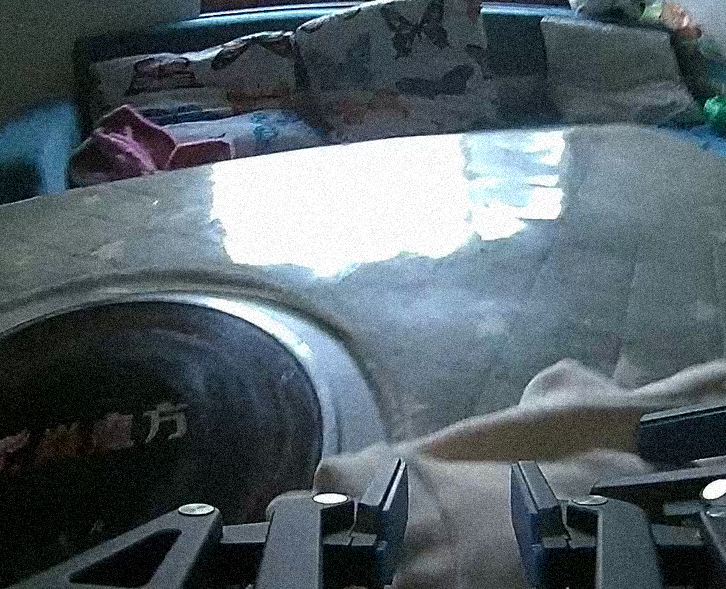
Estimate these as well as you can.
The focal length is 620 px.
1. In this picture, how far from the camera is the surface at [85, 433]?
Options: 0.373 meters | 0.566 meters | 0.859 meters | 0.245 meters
0.245 meters
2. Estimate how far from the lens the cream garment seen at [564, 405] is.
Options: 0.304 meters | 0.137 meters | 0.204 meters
0.204 meters
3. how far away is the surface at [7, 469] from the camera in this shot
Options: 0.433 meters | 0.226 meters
0.226 meters
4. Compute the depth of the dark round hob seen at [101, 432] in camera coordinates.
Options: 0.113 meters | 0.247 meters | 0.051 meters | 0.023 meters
0.247 meters
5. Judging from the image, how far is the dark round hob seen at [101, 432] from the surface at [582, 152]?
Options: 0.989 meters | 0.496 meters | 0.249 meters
0.496 meters
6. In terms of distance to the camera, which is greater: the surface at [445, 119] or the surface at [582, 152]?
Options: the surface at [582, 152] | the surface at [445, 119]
the surface at [445, 119]
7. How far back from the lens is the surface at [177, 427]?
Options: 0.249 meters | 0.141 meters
0.249 meters
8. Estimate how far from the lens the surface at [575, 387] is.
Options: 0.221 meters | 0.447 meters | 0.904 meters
0.221 meters
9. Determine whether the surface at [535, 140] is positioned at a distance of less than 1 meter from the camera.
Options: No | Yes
Yes
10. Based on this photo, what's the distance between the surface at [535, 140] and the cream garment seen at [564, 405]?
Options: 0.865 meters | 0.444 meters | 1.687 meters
0.444 meters
